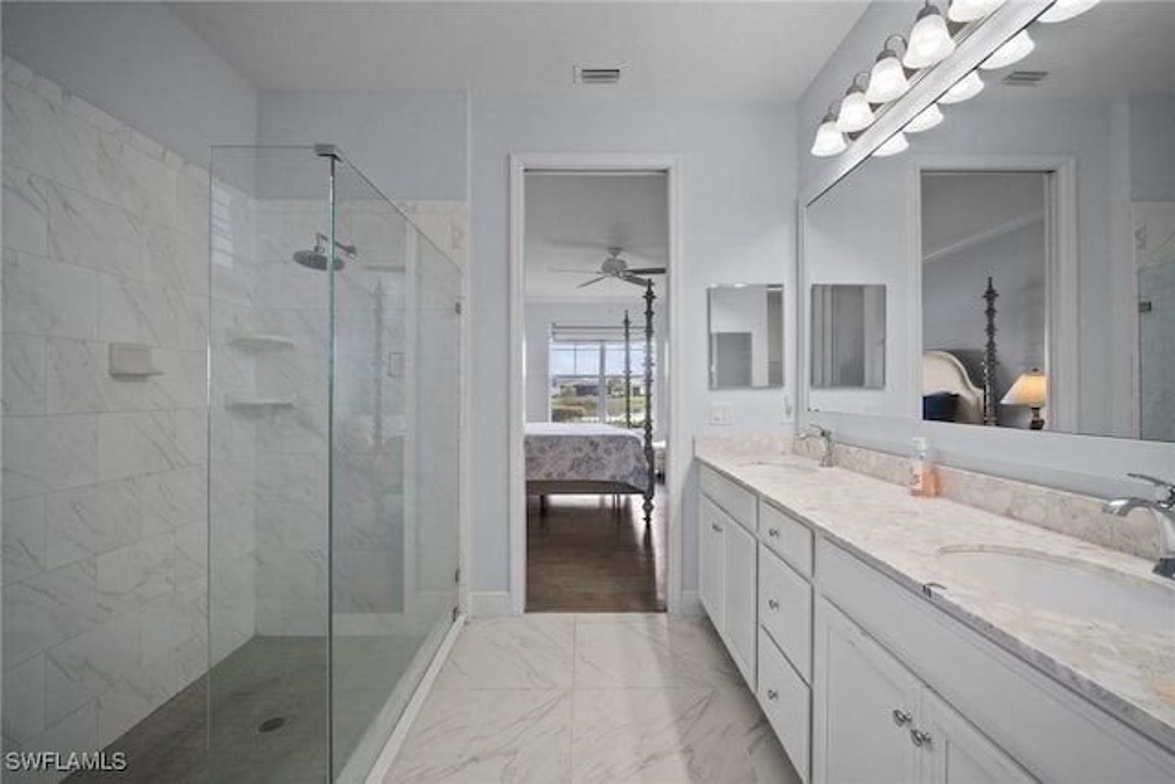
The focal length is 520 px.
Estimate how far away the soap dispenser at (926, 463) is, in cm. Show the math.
Endpoints: (924, 436), (924, 497)
Real size ~ 18.5 cm
Size in pixels = 497 - 436 = 61 px
Distance = focal length * real size / size in pixels = 520 * 18.5 / 61 = 157.7 cm
